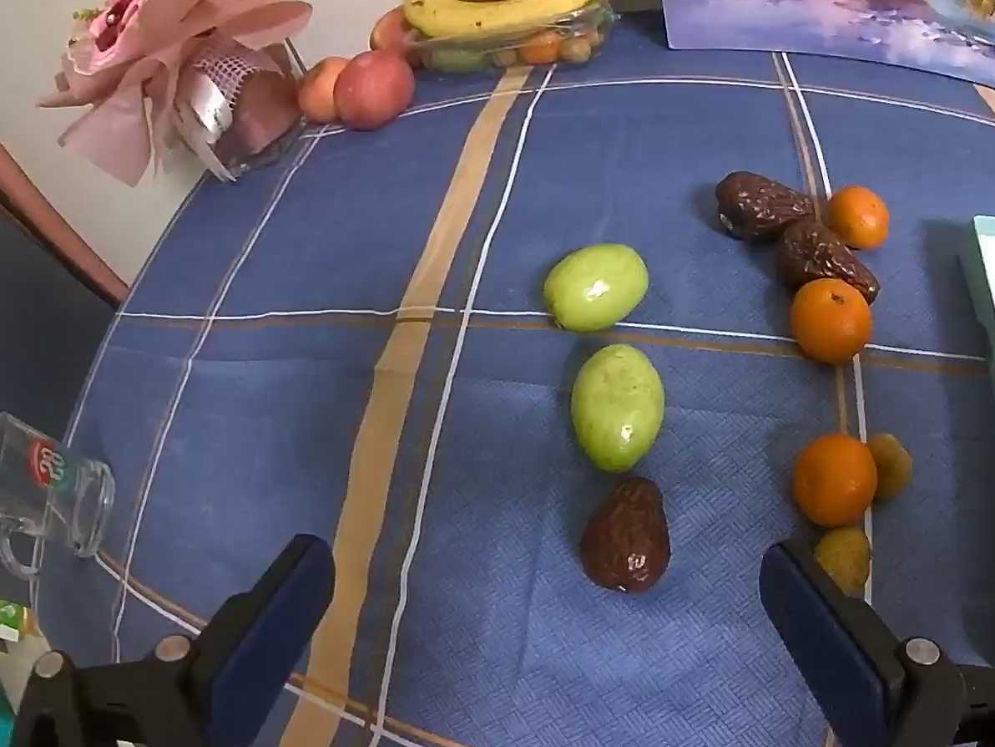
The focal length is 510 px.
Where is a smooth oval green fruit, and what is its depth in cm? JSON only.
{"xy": [619, 390], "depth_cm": 19.4}
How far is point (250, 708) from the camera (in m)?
0.064
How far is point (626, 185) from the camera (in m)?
0.285
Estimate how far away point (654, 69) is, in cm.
34.1
